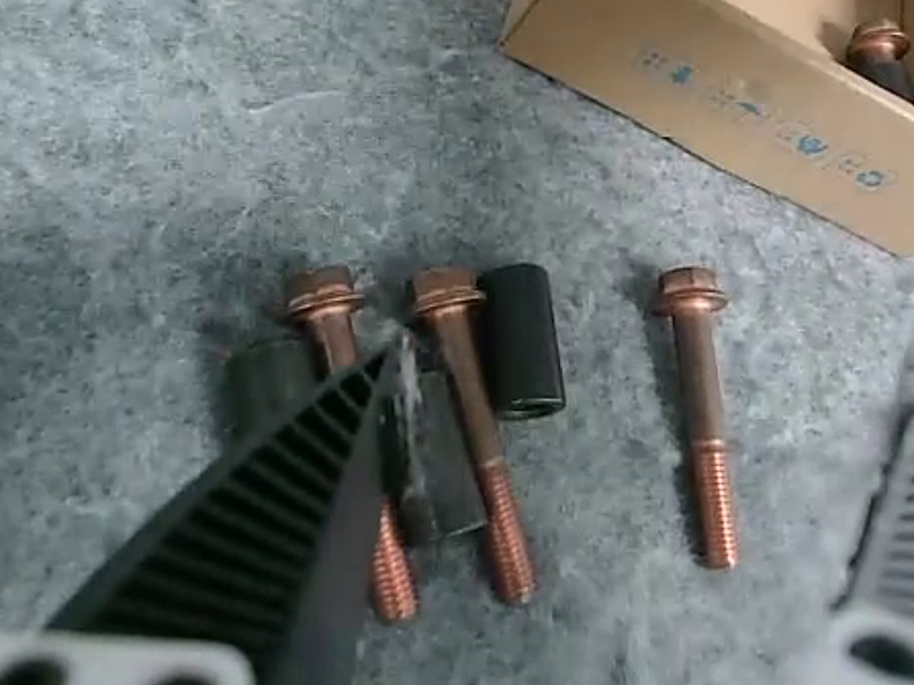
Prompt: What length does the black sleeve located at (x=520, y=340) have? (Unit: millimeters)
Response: It measures roughly 36mm.

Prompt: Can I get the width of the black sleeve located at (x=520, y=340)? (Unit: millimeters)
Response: Approximately 18mm.

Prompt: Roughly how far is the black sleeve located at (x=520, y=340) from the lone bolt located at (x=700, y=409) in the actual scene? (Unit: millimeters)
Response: The distance is about 53mm.

